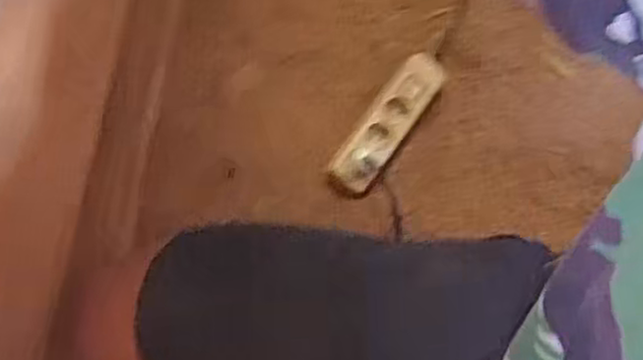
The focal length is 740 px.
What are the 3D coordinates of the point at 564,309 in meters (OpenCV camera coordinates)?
(0.127, 0.067, 0.381)

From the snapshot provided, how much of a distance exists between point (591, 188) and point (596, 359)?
60.8cm

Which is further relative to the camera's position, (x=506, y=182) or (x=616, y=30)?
(x=506, y=182)

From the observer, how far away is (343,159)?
961 millimetres

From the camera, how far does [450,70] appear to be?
1.007 m

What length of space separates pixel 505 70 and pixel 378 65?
17.8cm

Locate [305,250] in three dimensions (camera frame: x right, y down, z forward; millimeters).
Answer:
(-13, 58, 604)

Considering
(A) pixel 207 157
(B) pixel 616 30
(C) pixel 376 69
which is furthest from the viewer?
(C) pixel 376 69

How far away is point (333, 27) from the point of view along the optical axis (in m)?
1.059

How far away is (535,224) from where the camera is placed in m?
0.928

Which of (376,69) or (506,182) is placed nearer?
(506,182)

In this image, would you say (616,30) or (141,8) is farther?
(141,8)

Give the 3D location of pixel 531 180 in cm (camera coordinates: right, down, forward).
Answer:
(27.1, 0.1, 94.6)

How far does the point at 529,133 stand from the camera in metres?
0.958

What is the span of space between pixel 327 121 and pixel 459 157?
0.605 feet

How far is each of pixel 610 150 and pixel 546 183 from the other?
0.293 feet

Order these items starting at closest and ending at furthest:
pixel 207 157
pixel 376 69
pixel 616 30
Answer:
pixel 616 30, pixel 207 157, pixel 376 69

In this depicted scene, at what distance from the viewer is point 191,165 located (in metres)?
0.917

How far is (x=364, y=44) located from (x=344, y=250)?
518 millimetres

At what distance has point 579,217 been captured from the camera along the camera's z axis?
0.917 meters

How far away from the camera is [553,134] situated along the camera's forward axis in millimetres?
950

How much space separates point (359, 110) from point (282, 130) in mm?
117

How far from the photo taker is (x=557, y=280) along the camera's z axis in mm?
388
